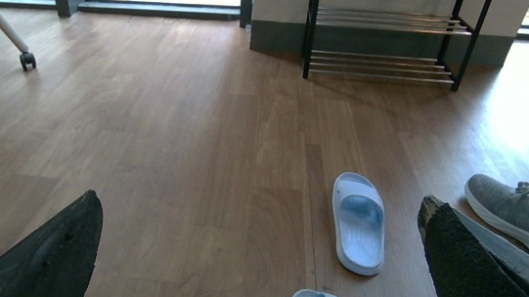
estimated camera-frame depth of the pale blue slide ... 69.5 centimeters
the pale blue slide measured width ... 8.5 centimeters
